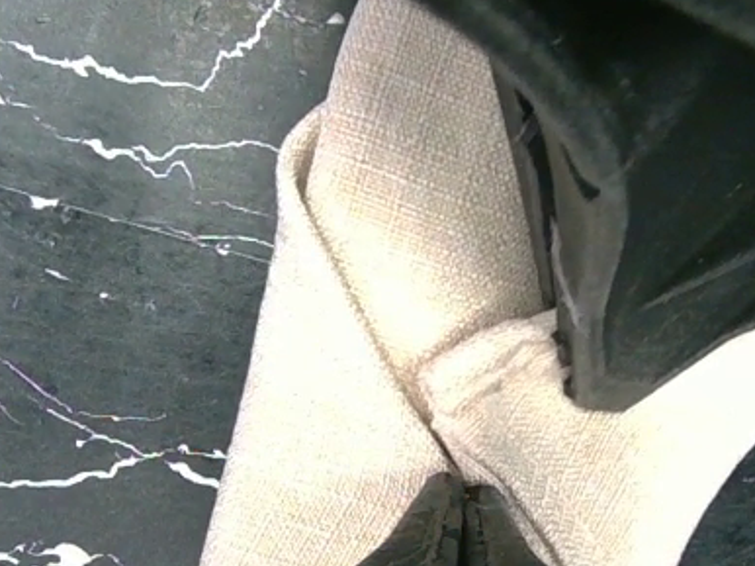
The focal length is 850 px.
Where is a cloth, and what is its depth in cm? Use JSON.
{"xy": [401, 390], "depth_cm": 14.8}
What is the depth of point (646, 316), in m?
0.126
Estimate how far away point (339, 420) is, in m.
0.149
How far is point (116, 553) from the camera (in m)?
0.168
